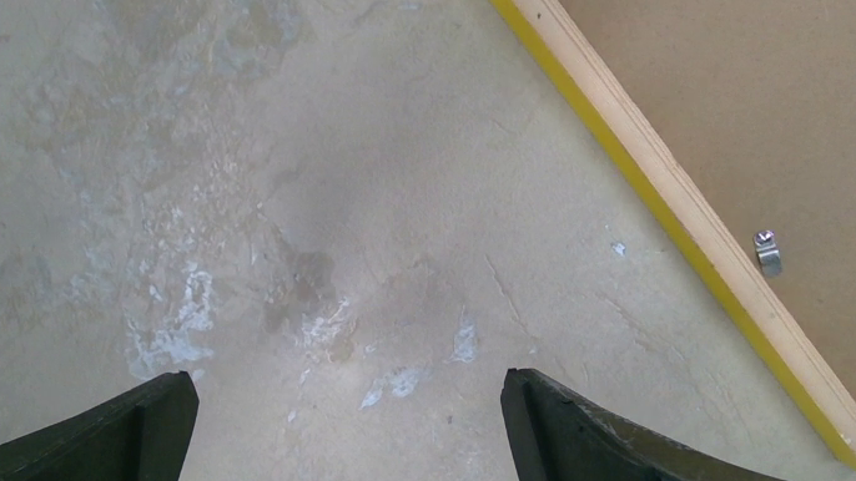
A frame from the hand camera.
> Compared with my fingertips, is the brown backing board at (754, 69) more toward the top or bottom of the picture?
The brown backing board at (754, 69) is closer to the top edge than the fingertips.
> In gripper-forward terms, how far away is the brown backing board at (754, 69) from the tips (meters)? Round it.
Around 0.16 m to go.
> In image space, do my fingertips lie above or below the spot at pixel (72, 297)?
In the image, the fingertips are below the spot at pixel (72, 297).
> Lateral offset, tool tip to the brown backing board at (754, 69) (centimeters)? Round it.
Something like 18 cm right.
